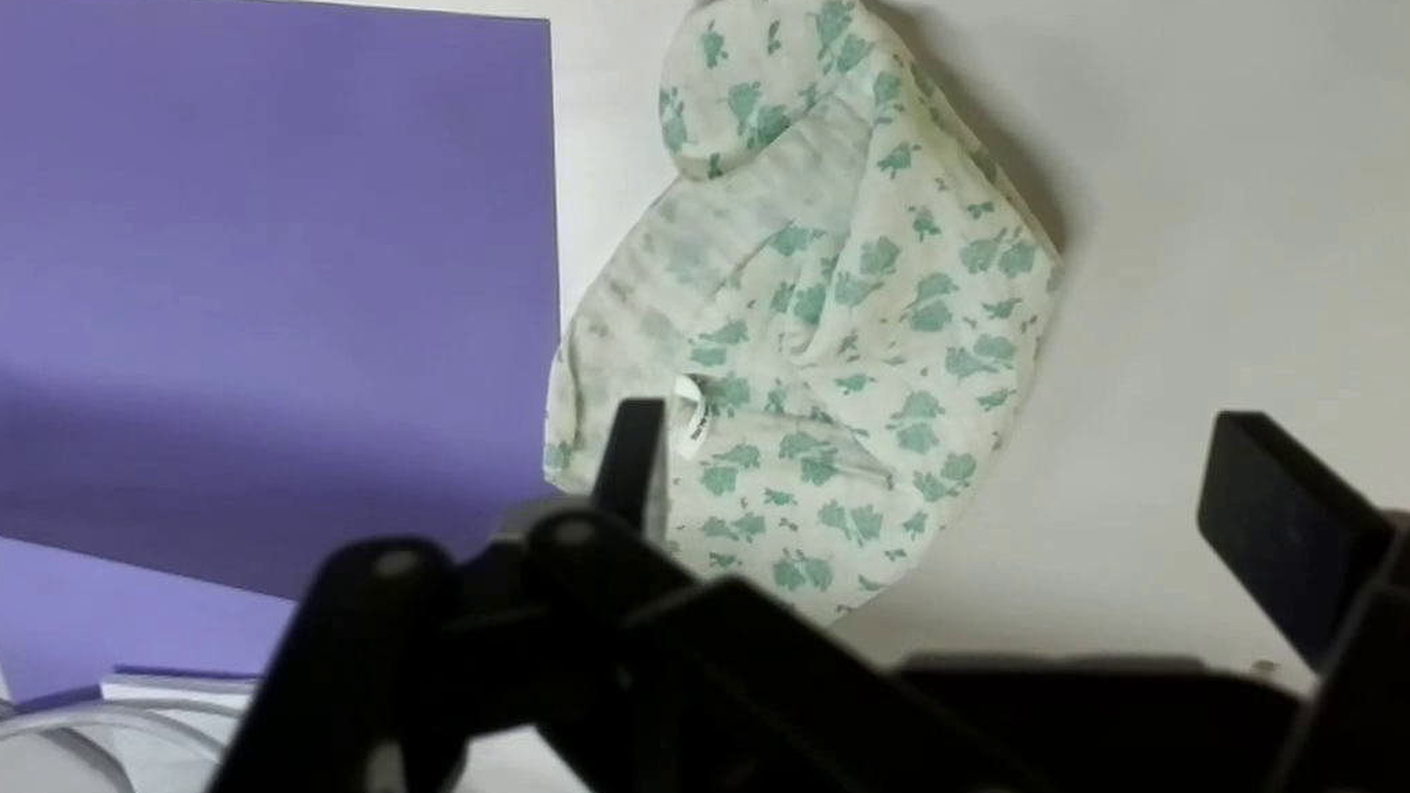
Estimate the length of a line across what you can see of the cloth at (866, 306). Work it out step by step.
Actual span ≈ 15.5 cm
Edges: (641, 220), (1032, 370)
Span in the image = sqrt((1032 - 641)^2 + (370 - 220)^2) = 419 px
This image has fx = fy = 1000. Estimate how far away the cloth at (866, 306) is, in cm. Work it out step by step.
Depth = focal length * actual span / span in the image = 1000 * 15.5 / 419 = 37.0 cm
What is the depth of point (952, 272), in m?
0.34
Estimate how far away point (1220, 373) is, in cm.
41.0
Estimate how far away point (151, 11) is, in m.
0.34
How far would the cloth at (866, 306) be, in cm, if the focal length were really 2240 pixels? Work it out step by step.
Depth = focal length * actual span / span in the image = 2240 * 15.5 / 419 = 82.9 cm
